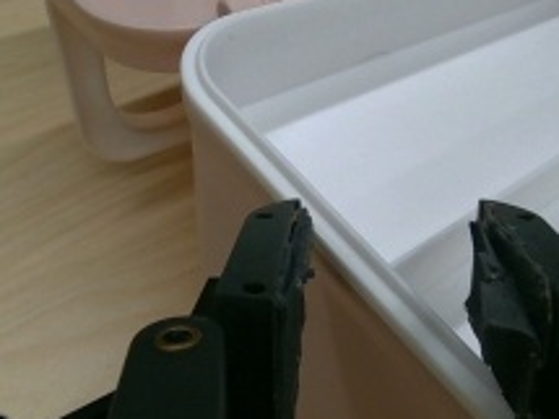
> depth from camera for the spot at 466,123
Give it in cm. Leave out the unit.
18.2
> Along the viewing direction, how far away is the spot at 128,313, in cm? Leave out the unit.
23.7
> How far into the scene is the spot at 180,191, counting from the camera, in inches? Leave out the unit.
11.1
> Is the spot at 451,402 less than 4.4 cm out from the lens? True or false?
false
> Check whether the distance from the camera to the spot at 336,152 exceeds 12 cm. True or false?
true
